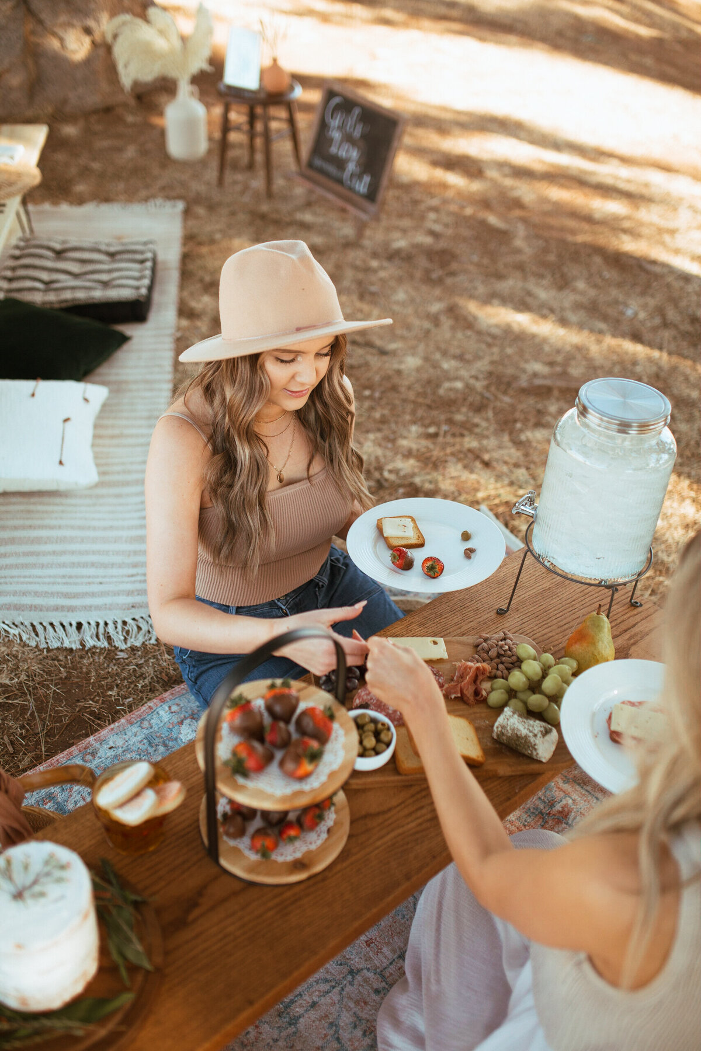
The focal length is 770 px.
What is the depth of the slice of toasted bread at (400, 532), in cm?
188.3
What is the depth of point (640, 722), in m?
1.43
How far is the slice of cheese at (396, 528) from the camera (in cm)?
189.2
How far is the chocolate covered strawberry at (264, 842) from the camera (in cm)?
126.7
